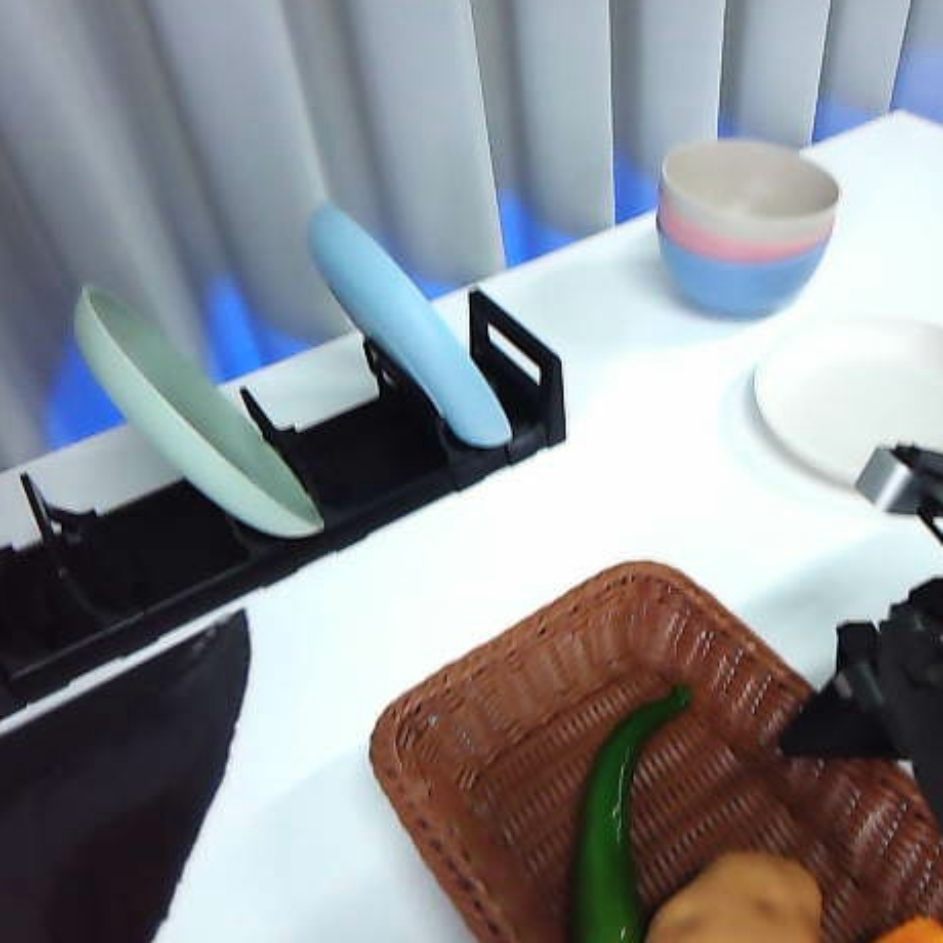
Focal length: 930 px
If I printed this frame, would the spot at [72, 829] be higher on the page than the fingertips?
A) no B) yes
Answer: A) no
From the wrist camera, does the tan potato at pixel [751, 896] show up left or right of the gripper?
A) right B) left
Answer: A) right
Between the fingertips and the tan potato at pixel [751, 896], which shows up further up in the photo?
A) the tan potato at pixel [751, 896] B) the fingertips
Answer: B) the fingertips
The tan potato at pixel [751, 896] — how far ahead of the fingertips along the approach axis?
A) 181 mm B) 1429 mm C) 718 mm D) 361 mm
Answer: A) 181 mm
